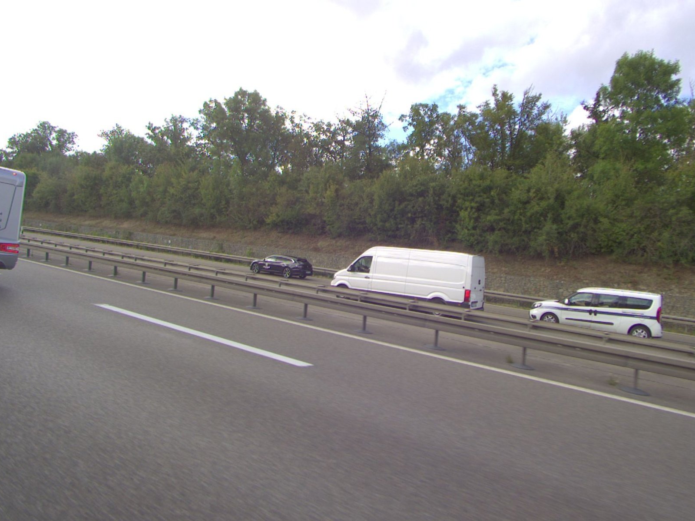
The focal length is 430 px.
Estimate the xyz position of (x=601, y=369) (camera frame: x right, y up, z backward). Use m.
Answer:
(5.97, -2.46, -9.76)

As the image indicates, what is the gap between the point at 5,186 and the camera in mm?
9661

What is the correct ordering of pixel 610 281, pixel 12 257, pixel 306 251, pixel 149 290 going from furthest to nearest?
pixel 306 251 → pixel 610 281 → pixel 149 290 → pixel 12 257

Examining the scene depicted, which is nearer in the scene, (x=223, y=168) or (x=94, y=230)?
(x=223, y=168)

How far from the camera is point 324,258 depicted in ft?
112

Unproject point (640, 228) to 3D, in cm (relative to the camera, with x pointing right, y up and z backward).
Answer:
(1731, 184, -2459)

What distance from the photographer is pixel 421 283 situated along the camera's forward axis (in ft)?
54.9

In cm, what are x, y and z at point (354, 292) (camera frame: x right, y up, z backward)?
(26, -116, -1615)

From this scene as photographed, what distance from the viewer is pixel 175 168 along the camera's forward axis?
5961cm

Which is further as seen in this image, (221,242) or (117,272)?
(221,242)

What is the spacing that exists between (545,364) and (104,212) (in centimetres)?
5957

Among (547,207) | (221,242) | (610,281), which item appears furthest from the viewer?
(221,242)

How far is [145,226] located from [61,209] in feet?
75.5

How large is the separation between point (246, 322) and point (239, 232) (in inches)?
1317

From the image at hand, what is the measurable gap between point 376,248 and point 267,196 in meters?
15.6

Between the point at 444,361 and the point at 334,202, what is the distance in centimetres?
2934

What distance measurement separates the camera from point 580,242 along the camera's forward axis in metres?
25.8

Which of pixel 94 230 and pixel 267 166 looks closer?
pixel 267 166

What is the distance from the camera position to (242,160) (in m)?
55.0

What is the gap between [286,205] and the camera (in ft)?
129

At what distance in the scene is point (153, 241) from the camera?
46.7 m

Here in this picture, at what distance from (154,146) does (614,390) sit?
6550cm

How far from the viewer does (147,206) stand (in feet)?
172
